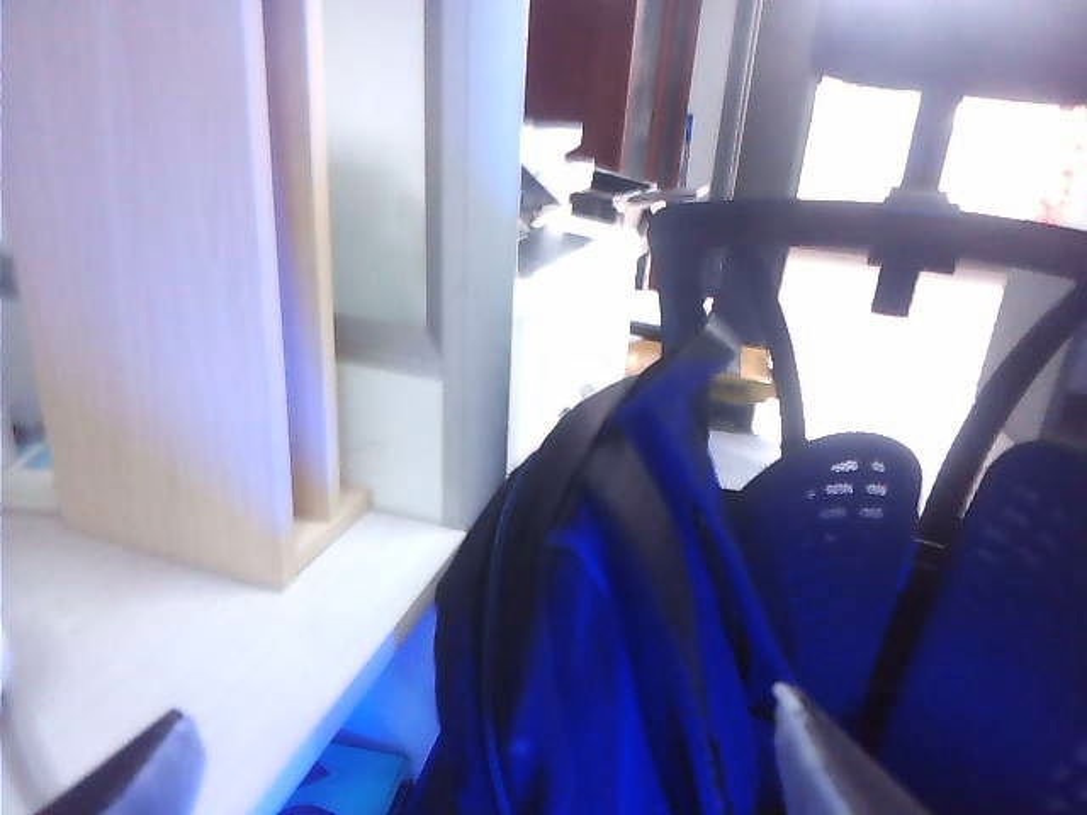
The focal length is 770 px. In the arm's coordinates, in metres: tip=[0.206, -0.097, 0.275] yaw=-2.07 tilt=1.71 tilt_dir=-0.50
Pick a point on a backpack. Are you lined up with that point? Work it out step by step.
Backpack: pixel (595, 646)
Where the gripper would land, going straight down: below the image
Error right in the image ≈ 0.035 m
Error up in the image ≈ 0.234 m
Image right, in the arm's axes = (cos(yaw), sin(yaw)) = (cos(-2.07), sin(-2.07)) = (-0.479, -0.878)
Image up, in the arm's axes = (-sin(yaw), cos(yaw)) = (0.878, -0.479)
Move = error right × image right + error up × image up = 0.035 × (-0.479, -0.878) + 0.234 × (0.878, -0.479) = (0.189, -0.143) m
Target = tip + move = (0.206, -0.097) + (0.189, -0.143) = (0.395, -0.240) m
Distance to move = √(0.189² + (-0.143)²) = 0.237 m
Lined up (within 0.02 m)? 0.237 ≥ 0.02, so no
